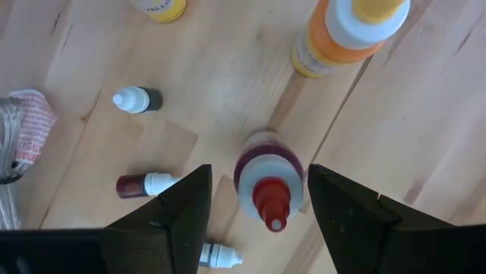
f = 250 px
(1) Ranking the objects by how close they appear to the image's bottom edge, closest first, does the red-capped food coloring bottle near <269, 170> rank above the orange bottle near <351, 23>?
Solution: Yes.
(2) Scanning the image from right to left, is the red-capped food coloring bottle near <269, 170> passed before the orange bottle near <351, 23>?
Solution: No.
(3) Measuring in pixels up from the bottom edge of the photo, is the red-capped food coloring bottle near <269, 170> at a lesser height than the orange bottle near <351, 23>?
Solution: Yes.
(4) Shifting the red-capped food coloring bottle near <269, 170> which way, left or right in the camera view, would widen the horizontal gap between it and the orange bottle near <351, 23>?
Solution: Left.
